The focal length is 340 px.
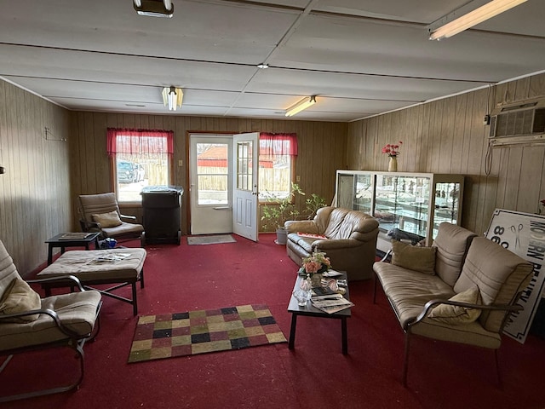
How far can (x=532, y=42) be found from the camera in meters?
2.39

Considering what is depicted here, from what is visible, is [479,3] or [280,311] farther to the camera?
[280,311]

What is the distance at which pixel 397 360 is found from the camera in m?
2.51

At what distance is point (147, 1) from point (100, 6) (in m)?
0.39

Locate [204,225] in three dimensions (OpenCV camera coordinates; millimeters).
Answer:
(-1304, 402, 6641)

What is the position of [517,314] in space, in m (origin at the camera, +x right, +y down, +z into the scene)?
(2.06, 0.93, 2.90)

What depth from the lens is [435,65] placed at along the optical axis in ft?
9.76

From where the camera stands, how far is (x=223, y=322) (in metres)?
3.02

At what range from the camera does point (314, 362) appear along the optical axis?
2.48 metres

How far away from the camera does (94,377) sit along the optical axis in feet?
7.48

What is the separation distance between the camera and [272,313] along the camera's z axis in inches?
127

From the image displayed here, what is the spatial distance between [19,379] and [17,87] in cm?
330

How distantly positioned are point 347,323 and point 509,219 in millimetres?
1870

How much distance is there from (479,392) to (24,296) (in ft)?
10.00

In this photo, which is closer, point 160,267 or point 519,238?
point 519,238

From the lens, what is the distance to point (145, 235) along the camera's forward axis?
5.69 metres

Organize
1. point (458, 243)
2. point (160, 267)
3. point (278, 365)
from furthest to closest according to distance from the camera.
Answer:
point (160, 267) → point (458, 243) → point (278, 365)

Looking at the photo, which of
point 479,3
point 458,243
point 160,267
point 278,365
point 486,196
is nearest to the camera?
point 479,3

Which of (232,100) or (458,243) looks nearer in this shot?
(458,243)

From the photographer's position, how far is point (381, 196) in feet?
17.1

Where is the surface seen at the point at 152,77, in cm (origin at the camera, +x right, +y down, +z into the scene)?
(-123, -130, 351)

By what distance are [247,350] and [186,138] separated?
15.1 feet

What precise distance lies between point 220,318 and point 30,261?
2.79 metres
